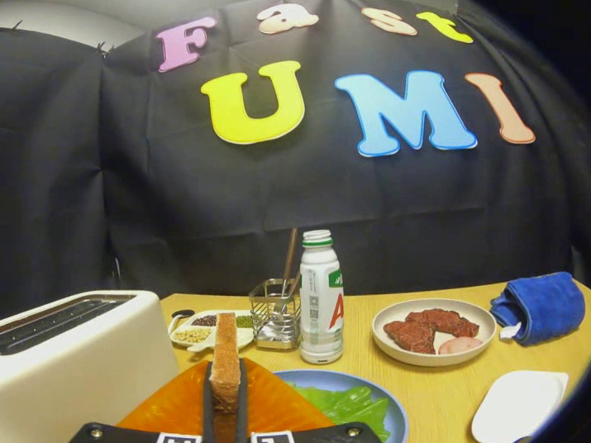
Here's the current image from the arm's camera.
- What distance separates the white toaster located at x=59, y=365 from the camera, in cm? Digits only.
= 8.2
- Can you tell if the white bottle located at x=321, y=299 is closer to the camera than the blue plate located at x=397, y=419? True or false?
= False.
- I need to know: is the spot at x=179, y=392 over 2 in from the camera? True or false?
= True.
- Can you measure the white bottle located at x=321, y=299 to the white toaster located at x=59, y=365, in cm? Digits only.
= 29.4
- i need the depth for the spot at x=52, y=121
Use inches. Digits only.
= 21.6
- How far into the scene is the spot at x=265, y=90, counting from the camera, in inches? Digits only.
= 27.7
